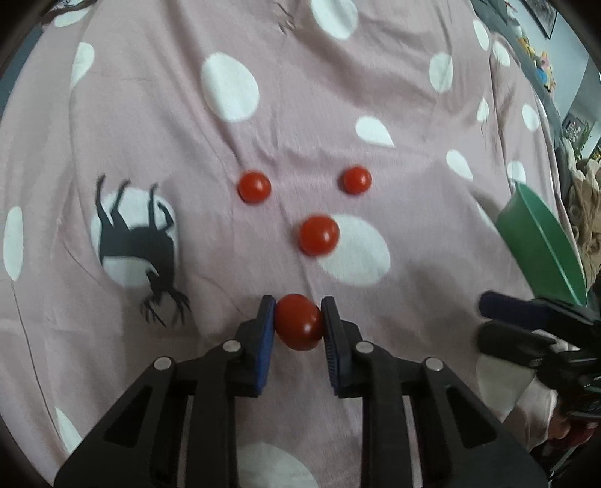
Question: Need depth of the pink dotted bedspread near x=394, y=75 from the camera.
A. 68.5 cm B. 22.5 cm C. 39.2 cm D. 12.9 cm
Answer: B. 22.5 cm

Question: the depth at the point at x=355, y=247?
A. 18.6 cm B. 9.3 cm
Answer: A. 18.6 cm

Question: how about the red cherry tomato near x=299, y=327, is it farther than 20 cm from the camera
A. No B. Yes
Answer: A. No

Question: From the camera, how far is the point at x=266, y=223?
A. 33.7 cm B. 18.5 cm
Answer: B. 18.5 cm

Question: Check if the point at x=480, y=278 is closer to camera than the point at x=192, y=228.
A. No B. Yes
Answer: A. No

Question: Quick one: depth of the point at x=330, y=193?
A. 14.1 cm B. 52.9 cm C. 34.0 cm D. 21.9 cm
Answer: D. 21.9 cm

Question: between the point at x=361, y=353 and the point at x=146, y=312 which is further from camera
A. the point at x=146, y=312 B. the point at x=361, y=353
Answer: A. the point at x=146, y=312

